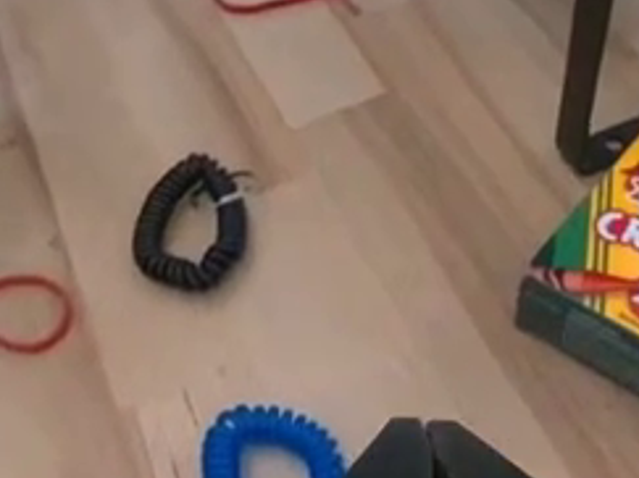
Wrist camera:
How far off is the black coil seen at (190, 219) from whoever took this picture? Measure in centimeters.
30.7 cm
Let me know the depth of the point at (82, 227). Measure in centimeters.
31.2 cm
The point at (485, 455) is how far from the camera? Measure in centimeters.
9.0 cm
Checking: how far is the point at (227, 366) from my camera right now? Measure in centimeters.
26.6 cm
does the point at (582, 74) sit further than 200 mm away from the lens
yes
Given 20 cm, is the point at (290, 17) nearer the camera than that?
no
